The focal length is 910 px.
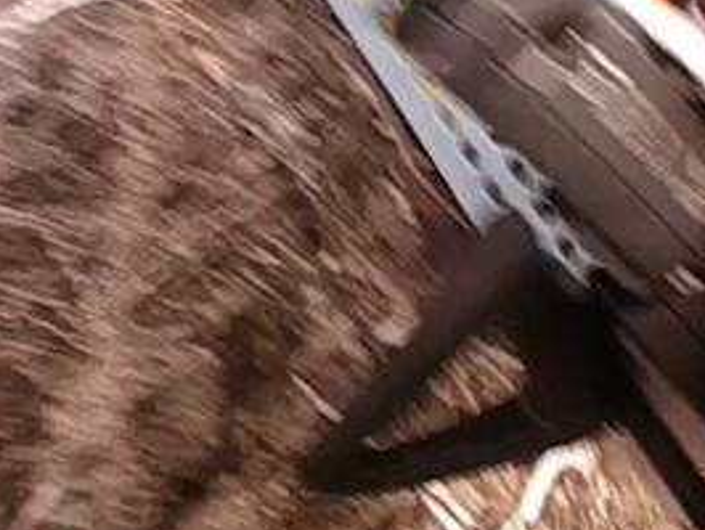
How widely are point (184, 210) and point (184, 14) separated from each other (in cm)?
8.0

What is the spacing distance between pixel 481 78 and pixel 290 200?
19.4cm

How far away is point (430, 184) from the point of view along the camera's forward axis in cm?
32.3

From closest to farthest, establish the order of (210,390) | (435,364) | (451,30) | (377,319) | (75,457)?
(451,30) → (435,364) → (75,457) → (210,390) → (377,319)

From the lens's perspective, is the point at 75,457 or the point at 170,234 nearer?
the point at 75,457

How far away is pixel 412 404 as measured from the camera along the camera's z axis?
20.2 centimetres

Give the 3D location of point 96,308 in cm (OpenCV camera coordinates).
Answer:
(-7.4, 1.2, 25.6)

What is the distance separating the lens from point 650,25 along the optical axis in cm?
11.2

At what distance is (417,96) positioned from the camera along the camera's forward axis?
0.31 m

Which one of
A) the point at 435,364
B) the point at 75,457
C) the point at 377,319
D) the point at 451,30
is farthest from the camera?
the point at 377,319

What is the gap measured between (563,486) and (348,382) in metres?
0.08

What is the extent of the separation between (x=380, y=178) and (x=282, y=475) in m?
0.11

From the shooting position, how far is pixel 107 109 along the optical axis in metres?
0.28

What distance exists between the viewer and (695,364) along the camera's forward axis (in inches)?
5.89

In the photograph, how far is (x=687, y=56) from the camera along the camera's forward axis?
0.369 ft

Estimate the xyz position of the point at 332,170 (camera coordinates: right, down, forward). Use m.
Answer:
(-0.007, -0.032, 0.309)

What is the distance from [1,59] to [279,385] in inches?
5.48

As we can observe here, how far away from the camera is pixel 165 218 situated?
27.7 centimetres

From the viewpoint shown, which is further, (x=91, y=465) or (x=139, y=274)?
(x=139, y=274)

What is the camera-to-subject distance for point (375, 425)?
8.01 inches

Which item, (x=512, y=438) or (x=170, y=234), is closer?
(x=512, y=438)

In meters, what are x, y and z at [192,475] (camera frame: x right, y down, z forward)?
(-0.045, 0.059, 0.247)

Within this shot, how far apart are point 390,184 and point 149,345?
10.6cm
